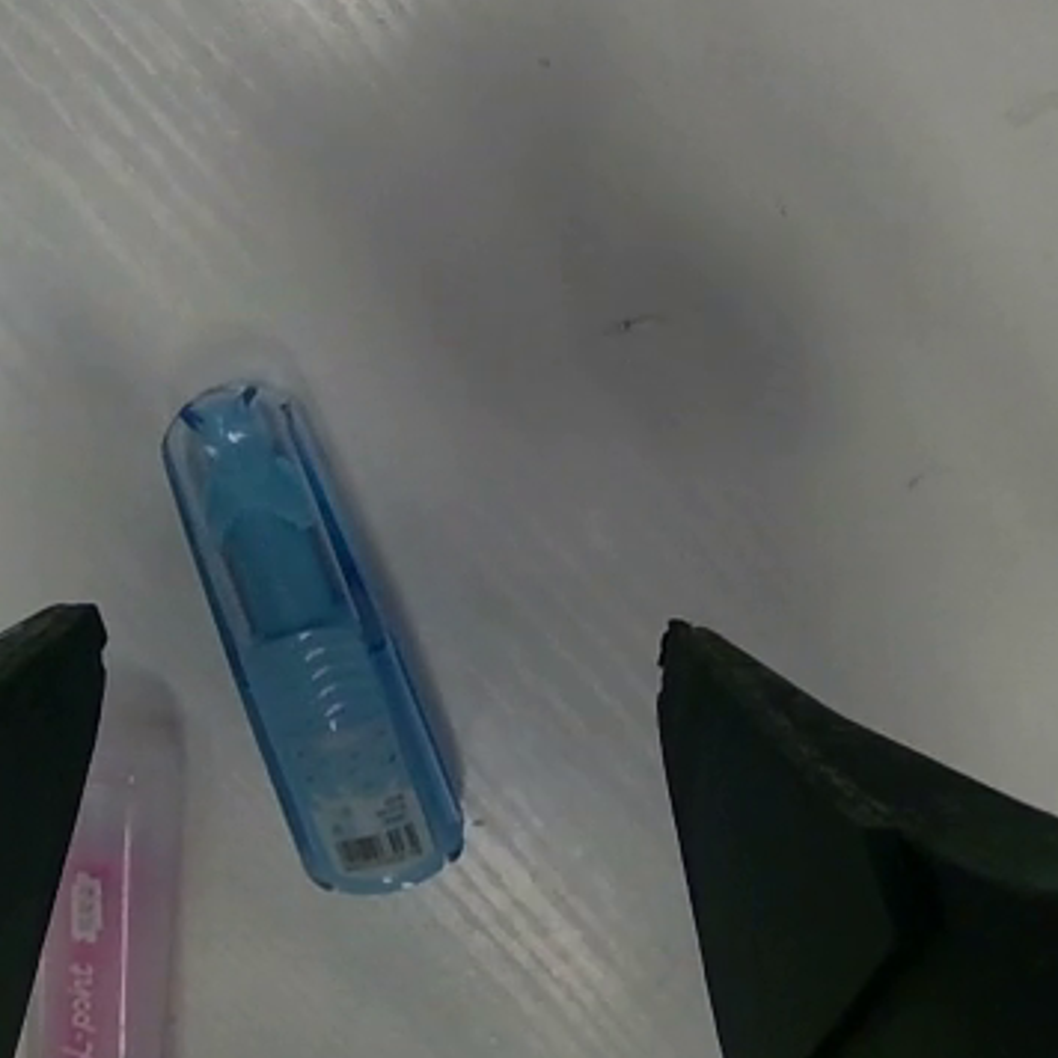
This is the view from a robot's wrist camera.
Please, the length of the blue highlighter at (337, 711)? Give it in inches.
around 3.3 in

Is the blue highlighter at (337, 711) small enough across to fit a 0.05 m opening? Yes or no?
yes

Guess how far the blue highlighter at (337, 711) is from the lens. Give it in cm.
around 17.5 cm

